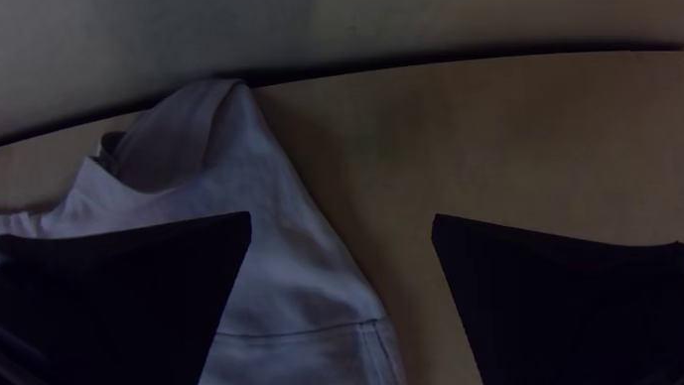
[request] So how far away from us is point <571, 192> in this picture?
[reply] 5.7 in
[request] How much distance separates the camera from the shirt seen at <279, 277>?
[reply] 5.8 in
[request] distance from camera to the table seen at <553, 148>?
[reply] 5.9 in
[request] Compute the depth of point <328, 379> in camera coordinates.
[reply] 5.6 in
[request] Range to point <349, 182>?
[reply] 6.1 in
